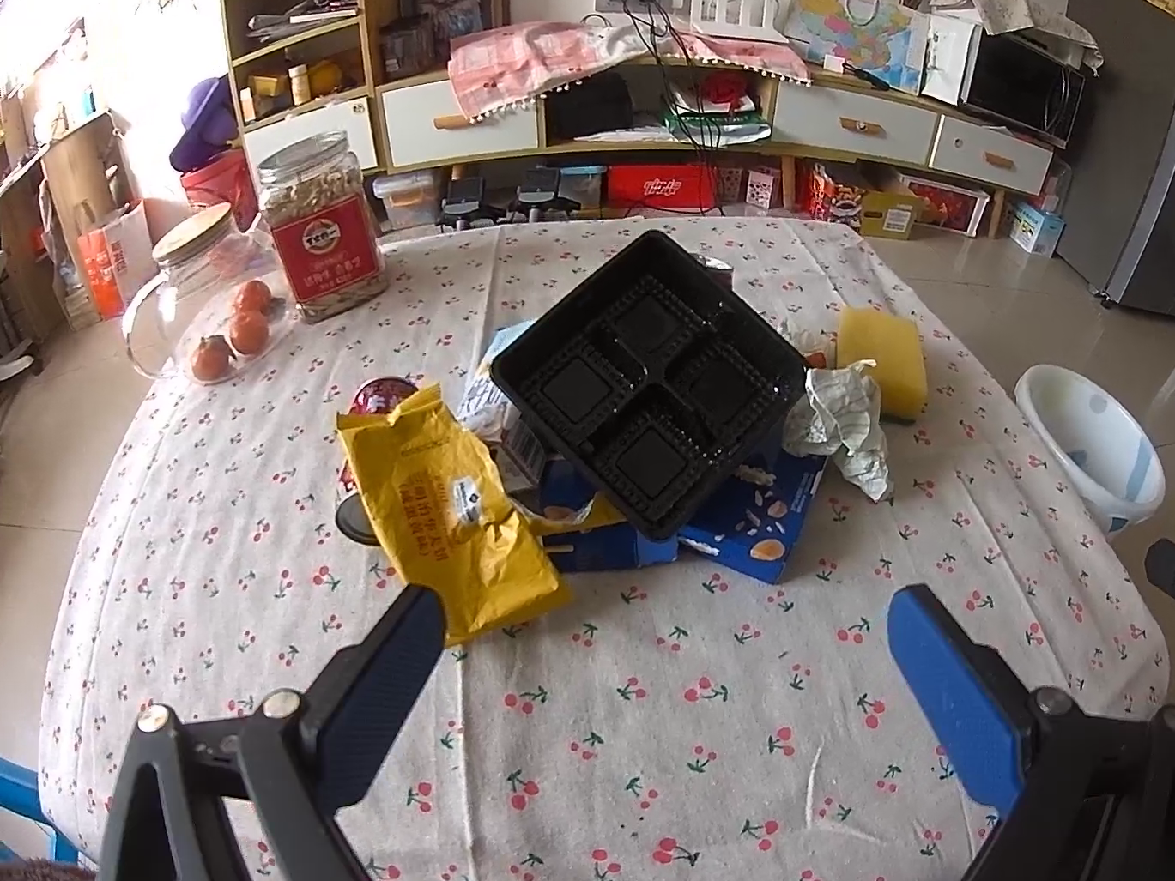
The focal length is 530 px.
I'm about to grab the black compartment tray. How wide is it?
116 mm or so.
Pick the nearer of the bin and the yellow bag.
Closer: the yellow bag
Kindly provide the distance between the blue box at (748, 516) and the red-labelled jar at (323, 229).
It's about 387 mm.
In terms of distance to the camera, which is greater: the cherry-print tablecloth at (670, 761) or the black compartment tray?
I'd go with the black compartment tray.
Need to know the nearer one: the red-labelled jar or the blue box.
That would be the blue box.
